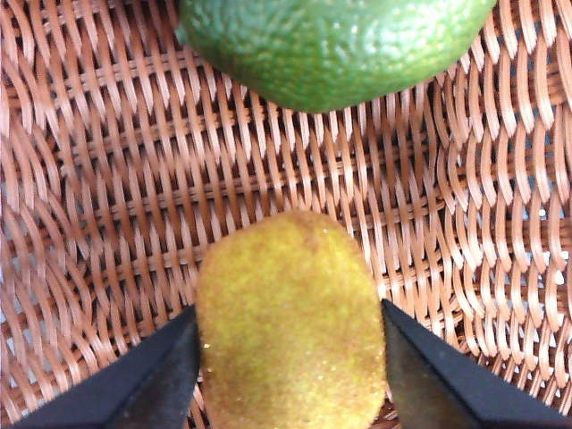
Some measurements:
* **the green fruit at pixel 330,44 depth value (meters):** 0.097
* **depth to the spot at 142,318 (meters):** 0.146
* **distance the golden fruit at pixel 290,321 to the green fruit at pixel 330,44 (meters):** 0.067
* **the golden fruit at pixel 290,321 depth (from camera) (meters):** 0.099
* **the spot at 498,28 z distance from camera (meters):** 0.124
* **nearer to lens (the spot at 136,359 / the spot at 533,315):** spot at 136,359
